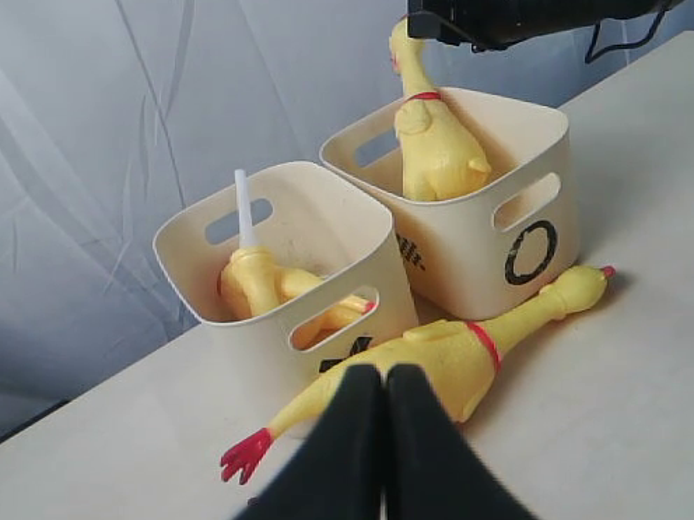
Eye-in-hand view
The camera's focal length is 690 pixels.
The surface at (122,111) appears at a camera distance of 806 mm.
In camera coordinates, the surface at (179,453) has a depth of 639 mm.
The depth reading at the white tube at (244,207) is 685 mm.
